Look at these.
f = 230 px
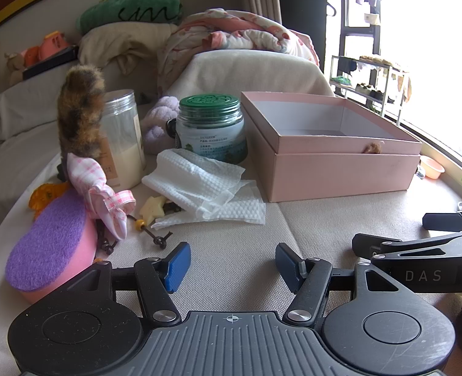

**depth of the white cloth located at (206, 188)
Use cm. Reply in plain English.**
The white cloth located at (206, 188) sits about 18.9cm away.

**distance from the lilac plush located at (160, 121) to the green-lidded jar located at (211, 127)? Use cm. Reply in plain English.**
Looks like 8.4cm.

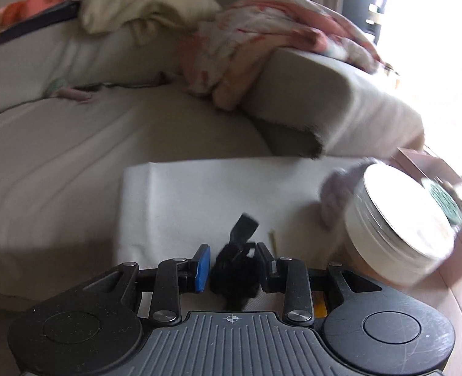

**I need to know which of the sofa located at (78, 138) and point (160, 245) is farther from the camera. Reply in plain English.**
The sofa located at (78, 138).

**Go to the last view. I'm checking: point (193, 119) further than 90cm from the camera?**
no

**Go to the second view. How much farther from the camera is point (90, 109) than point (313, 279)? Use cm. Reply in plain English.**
Point (90, 109) is 38.7cm farther back.

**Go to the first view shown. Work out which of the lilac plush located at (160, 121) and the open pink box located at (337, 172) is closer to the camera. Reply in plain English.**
The open pink box is in front.

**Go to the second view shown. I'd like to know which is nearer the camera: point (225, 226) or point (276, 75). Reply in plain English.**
Going with point (225, 226).

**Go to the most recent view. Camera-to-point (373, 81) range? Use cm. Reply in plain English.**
Estimated at 28.6cm.

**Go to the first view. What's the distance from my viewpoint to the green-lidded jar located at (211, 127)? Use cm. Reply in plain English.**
It's roughly 21.8cm from the lens.

